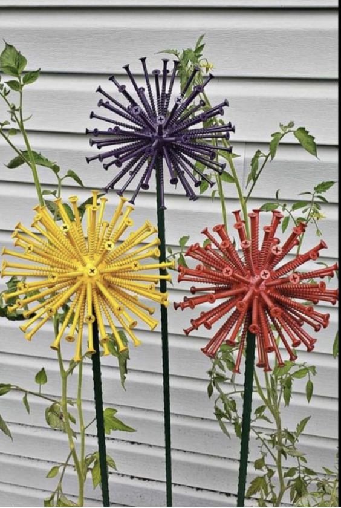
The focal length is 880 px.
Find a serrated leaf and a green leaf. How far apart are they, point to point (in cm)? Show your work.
Serrated leaf: at (114, 422), depth ≈ 122.4 cm
Green leaf: at (95, 474), depth ≈ 128.3 cm
Gap in the image plane ≈ 9.3 cm
Depth gap = 128.3 - 122.4 = 5.9 cm
Total distance = sqrt(gap in the image plane^2 + depth gap^2) = sqrt(9.3^2 + 5.9^2) = 11.0 cm
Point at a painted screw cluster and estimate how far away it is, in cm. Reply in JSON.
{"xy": [256, 290], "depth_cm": 96.1}
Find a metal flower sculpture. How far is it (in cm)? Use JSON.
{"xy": [160, 133], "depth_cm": 100.9}
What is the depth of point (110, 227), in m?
0.983
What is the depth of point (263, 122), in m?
1.354
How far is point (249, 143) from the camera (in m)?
1.378
